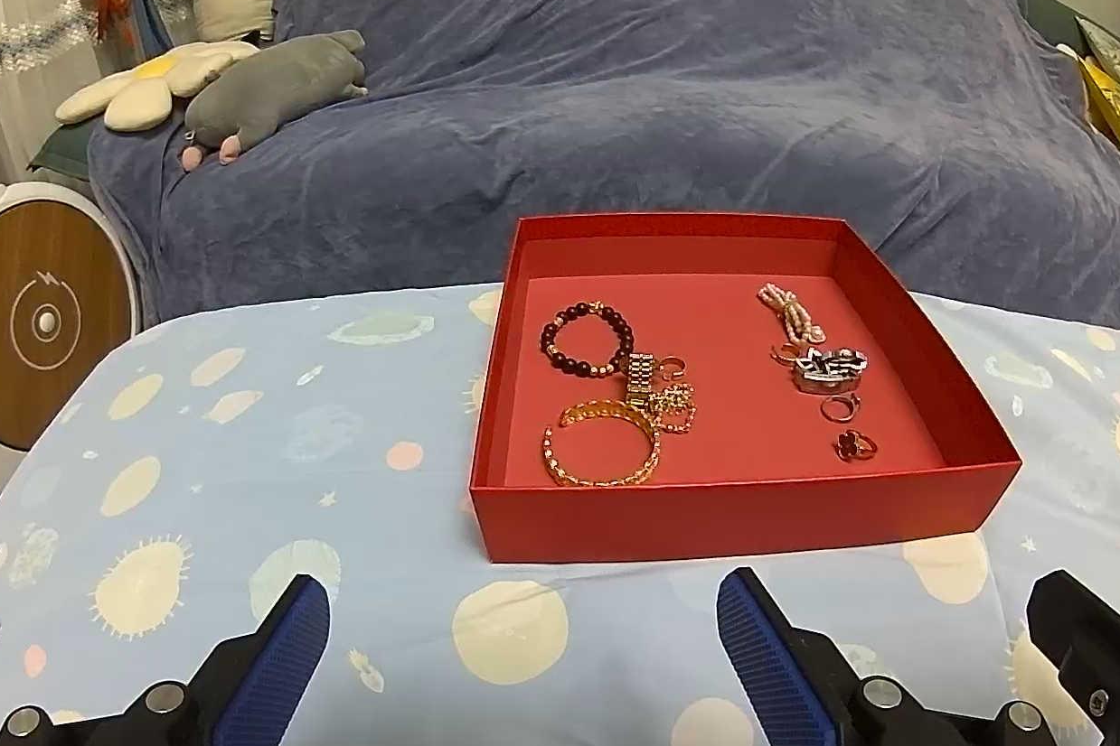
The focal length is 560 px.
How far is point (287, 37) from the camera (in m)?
1.114
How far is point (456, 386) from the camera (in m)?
0.318
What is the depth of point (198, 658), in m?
0.206
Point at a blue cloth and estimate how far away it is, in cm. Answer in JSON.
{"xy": [569, 52], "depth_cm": 93.4}
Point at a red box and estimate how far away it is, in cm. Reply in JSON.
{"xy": [750, 501], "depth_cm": 19.4}
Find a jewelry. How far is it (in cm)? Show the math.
Pixel: (605, 313)
Edge pixels: (541, 340), (633, 340)
Apparent span = 633 - 541 = 92 px
Actual span: about 5.5 cm
Distance from the camera = focal length * actual span / apparent span = 560 * 5.5 / 92 = 33.5 cm
